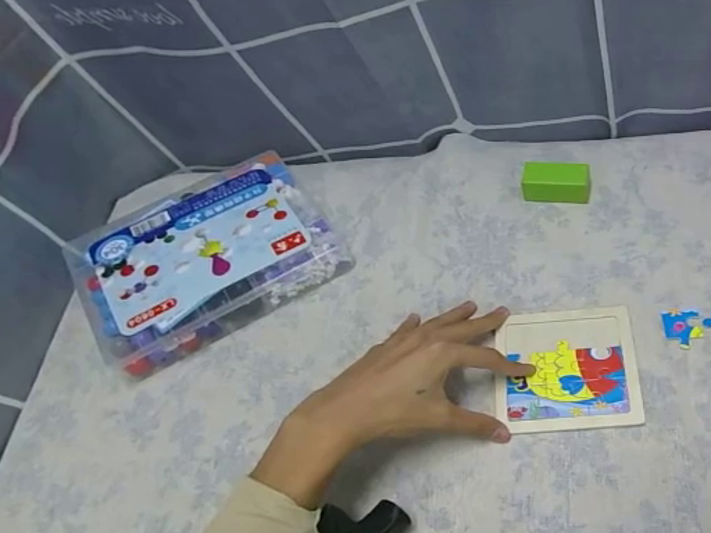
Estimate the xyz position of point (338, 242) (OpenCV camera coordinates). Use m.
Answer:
(-0.013, -0.024, 0.605)

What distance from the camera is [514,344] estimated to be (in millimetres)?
512

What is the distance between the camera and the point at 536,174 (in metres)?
0.58

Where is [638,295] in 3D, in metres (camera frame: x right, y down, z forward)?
(0.227, 0.027, 0.500)

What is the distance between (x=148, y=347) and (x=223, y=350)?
5.5 cm

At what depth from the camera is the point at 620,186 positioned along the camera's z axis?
1.878ft

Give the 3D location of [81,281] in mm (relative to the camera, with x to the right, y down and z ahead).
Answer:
(-227, 14, 653)

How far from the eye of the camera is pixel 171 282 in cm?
61.0

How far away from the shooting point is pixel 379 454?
0.49m

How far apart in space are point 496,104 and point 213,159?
319 mm

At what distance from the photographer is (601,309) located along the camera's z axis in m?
0.50

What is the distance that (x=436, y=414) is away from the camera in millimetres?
442

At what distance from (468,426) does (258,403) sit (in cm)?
18.1

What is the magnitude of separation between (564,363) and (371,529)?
18.7 centimetres

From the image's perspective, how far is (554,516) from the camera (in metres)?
0.43

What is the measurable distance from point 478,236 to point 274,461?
279mm

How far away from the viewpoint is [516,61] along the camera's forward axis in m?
0.58

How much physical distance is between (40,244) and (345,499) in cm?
36.0
